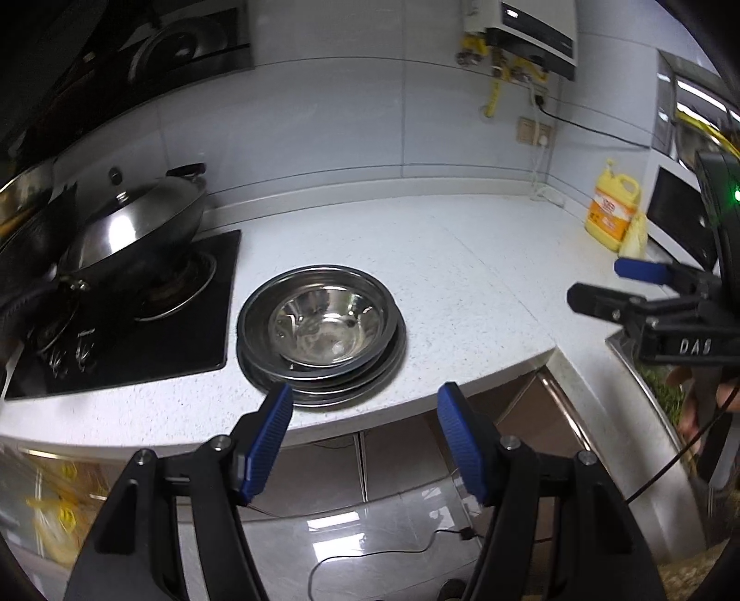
Camera distance of pixel (207, 104), in metres?
Answer: 0.435
Does the lidded wok located at (134, 231) or pixel (270, 178) sit farther from the camera?
Answer: pixel (270, 178)
Compute the depth of the steel bowl located at (324, 324) in camera coordinates. Answer in metres.
Answer: 0.357
